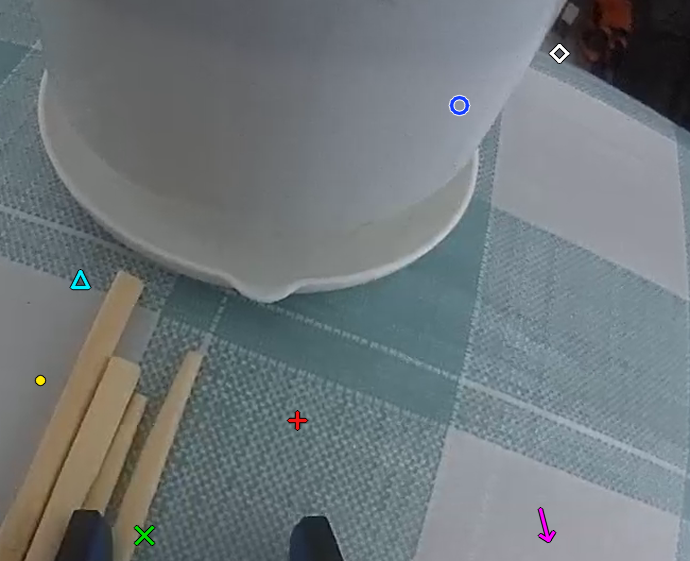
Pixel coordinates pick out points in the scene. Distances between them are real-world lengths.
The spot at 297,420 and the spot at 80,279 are two inches apart.
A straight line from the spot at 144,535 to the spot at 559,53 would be forty inches long.
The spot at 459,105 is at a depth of four inches.
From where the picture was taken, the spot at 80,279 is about six inches away.
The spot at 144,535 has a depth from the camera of five inches.
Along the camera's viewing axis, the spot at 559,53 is thirty-eight inches out.
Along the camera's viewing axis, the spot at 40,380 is five inches out.
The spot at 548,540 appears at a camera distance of six inches.
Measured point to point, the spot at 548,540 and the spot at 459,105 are four inches apart.
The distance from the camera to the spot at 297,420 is five inches.
